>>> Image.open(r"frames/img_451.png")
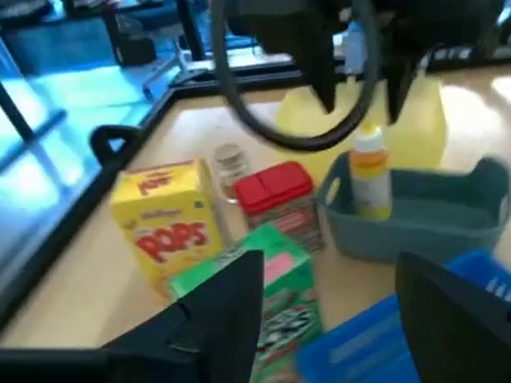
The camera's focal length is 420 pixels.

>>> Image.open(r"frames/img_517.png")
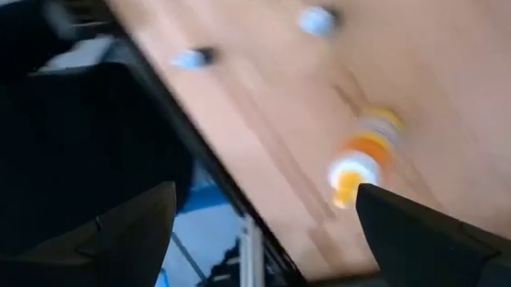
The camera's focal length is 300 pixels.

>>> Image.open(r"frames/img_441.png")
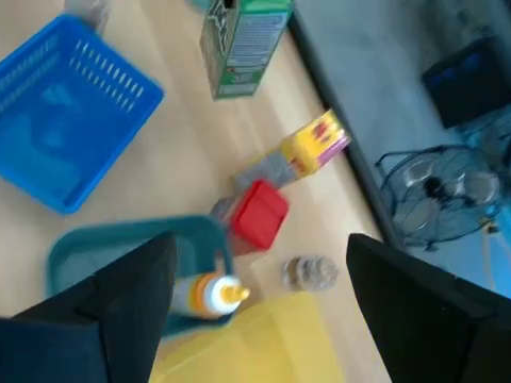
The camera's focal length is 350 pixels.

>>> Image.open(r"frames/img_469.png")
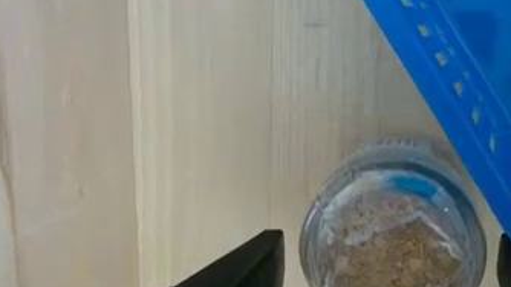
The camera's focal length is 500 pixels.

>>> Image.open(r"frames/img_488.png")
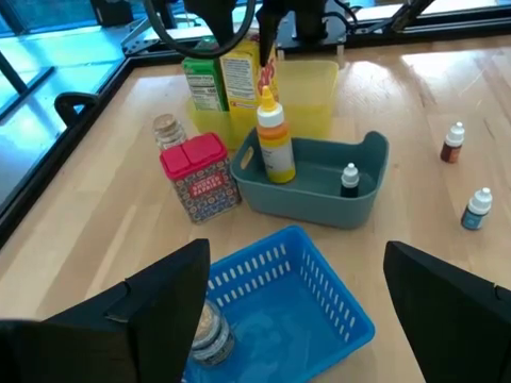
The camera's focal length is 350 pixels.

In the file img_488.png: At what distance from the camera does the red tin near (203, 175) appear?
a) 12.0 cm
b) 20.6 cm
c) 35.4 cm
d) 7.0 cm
c) 35.4 cm
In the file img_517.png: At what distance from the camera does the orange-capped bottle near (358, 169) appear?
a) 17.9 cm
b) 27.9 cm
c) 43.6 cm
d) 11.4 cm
a) 17.9 cm
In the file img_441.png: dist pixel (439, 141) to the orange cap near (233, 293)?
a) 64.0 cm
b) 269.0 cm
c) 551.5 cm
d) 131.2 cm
b) 269.0 cm
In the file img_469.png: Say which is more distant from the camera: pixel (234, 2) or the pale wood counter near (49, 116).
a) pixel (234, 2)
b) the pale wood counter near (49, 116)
b) the pale wood counter near (49, 116)
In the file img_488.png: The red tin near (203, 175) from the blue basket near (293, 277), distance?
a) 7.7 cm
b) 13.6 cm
b) 13.6 cm
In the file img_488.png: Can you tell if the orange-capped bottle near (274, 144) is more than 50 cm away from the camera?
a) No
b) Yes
a) No
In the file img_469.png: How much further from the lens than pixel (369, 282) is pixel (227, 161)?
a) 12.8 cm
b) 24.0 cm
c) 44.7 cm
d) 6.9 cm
d) 6.9 cm
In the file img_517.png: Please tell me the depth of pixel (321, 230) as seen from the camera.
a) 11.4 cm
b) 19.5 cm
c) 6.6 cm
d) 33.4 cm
d) 33.4 cm
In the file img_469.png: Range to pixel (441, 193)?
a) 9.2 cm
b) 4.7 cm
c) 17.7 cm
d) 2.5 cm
a) 9.2 cm
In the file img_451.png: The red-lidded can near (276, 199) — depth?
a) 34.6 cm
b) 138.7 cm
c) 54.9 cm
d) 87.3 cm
a) 34.6 cm
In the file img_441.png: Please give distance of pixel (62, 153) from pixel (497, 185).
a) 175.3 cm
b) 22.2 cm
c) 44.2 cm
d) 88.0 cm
a) 175.3 cm
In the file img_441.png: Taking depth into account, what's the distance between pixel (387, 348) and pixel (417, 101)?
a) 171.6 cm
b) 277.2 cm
b) 277.2 cm
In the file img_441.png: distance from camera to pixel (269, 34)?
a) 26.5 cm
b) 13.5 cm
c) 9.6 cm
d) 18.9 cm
a) 26.5 cm
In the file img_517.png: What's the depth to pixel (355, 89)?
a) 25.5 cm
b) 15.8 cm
a) 25.5 cm
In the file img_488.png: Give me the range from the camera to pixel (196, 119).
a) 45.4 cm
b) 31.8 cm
a) 45.4 cm
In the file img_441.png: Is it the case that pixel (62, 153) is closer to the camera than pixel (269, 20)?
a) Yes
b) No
b) No
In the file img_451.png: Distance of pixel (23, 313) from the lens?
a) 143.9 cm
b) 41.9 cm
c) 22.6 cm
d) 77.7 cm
b) 41.9 cm
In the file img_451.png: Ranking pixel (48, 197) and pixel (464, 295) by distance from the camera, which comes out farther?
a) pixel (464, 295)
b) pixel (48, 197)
b) pixel (48, 197)
